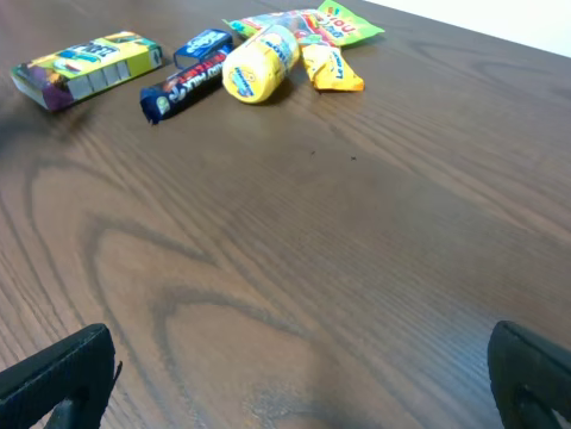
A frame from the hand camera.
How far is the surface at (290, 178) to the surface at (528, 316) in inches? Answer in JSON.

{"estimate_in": 8.0}

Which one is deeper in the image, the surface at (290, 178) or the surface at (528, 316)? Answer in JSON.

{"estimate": "surface at (290, 178)"}

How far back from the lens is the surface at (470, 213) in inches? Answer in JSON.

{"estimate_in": 12.0}

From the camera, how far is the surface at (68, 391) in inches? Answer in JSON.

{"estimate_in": 3.2}

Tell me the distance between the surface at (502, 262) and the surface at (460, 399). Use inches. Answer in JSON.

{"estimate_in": 4.3}

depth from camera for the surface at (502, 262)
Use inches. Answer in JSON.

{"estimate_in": 10.7}

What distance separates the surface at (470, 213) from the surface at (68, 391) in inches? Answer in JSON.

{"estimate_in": 11.7}

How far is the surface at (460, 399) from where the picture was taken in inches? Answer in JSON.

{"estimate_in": 8.3}

